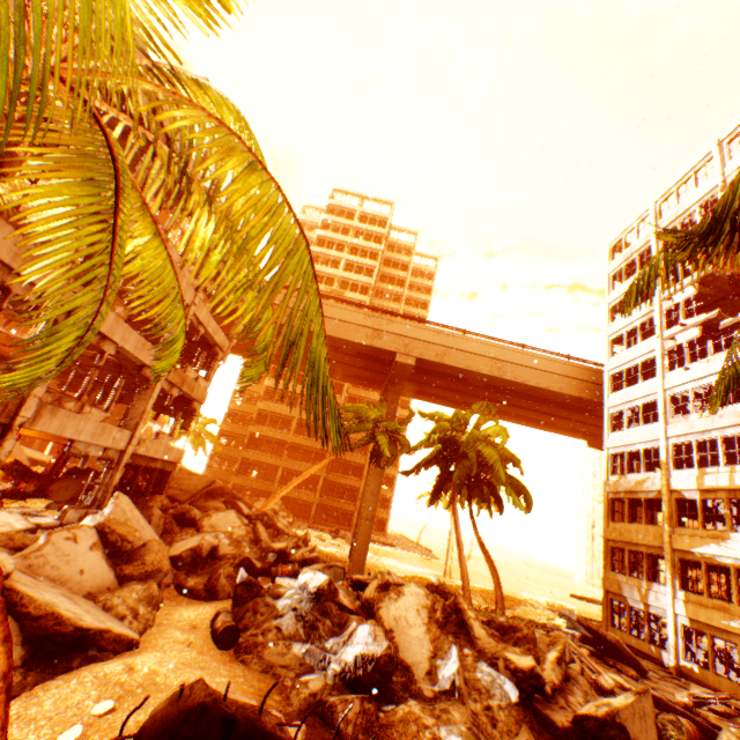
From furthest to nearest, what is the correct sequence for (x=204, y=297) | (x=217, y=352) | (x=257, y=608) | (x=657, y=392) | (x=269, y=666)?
(x=657, y=392)
(x=217, y=352)
(x=204, y=297)
(x=257, y=608)
(x=269, y=666)

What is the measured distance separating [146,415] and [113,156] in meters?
13.1

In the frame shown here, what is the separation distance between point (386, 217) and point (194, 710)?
59.1 meters

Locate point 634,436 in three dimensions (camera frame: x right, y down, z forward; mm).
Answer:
(17160, 4318, 24031)

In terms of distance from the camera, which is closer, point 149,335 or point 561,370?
point 149,335

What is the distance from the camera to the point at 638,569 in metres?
31.2

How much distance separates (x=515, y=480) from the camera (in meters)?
23.7

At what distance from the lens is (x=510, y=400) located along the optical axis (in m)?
35.3

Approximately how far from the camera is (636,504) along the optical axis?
82.9 feet

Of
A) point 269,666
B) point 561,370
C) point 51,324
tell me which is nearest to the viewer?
point 51,324

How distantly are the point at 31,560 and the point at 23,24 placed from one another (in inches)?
395

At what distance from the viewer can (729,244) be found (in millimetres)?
4918

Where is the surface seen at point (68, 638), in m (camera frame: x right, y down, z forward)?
(-4.82, 4.31, 5.93)

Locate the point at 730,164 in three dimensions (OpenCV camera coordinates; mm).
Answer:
(21233, -12099, 21812)

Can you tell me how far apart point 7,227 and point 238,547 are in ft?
38.4

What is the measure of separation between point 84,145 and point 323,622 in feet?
33.2

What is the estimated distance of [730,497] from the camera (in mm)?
17469

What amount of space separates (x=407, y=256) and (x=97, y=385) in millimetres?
53548

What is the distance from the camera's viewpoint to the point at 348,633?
8.91 m

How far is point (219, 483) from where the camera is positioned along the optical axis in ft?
75.9

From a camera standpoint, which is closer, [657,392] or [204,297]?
[204,297]

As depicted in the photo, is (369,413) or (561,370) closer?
(369,413)

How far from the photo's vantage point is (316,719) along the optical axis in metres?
6.70
